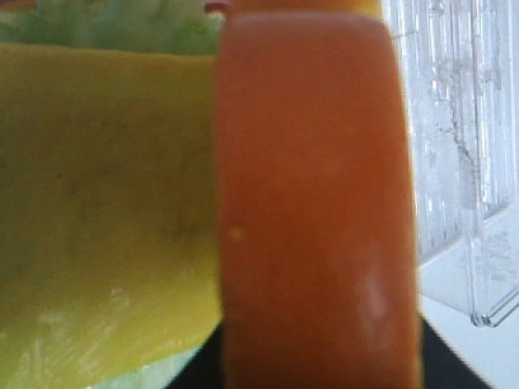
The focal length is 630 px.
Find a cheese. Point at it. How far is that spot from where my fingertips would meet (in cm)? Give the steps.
Where the fingertips would meet: pixel (316, 327), depth: about 12.1 cm
Cheese: pixel (83, 254), depth: about 14.3 cm
Forward = object depth - fingertip depth = 14.3 - 12.1 = 2.2 cm
Right of the fingertips: about -5.3 cm
Down from the fingertips: about -1.1 cm
Straight-line distance = sqrt(forward^2 + right^2 + down^2) = sqrt(2.2^2 + (-5.3)^2 + (-1.1)^2) = 5.8 cm
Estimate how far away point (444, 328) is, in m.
0.339
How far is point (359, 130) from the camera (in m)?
0.061
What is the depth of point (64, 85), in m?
0.138
